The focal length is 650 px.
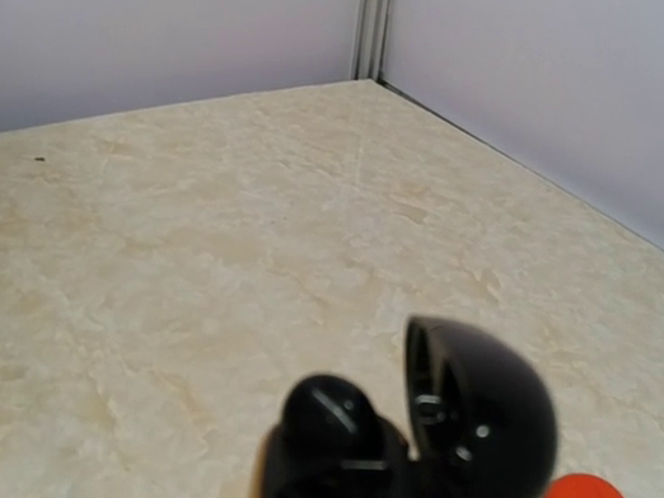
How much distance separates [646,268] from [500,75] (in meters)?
0.319

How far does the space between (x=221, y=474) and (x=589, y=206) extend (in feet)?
1.596

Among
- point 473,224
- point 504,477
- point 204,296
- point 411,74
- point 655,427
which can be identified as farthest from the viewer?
point 411,74

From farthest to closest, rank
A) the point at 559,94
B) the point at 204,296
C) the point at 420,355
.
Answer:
the point at 559,94
the point at 204,296
the point at 420,355

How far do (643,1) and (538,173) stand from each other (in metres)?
0.237

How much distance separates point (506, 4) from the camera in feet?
2.396

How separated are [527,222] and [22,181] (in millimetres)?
485

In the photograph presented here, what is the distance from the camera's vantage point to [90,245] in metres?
0.504

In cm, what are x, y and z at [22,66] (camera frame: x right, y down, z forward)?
(-35.5, -20.9, 68.7)

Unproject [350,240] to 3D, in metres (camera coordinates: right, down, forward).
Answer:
(0.016, -0.007, 0.549)

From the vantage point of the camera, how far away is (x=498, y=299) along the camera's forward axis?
1.640 feet

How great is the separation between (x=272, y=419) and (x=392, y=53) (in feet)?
2.265

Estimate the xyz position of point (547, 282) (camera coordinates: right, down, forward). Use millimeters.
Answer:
(180, 28, 526)

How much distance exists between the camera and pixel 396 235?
56.4cm

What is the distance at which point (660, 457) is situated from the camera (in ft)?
1.223

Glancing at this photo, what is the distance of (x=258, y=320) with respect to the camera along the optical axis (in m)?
0.450

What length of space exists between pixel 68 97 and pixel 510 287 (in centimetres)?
55.6

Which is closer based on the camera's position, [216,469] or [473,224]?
[216,469]

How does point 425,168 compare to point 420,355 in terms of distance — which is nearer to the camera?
point 420,355

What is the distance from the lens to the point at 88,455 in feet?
1.106

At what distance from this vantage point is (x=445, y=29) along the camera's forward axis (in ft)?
2.716

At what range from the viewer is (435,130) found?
784 mm

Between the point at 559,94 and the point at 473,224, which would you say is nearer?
the point at 473,224
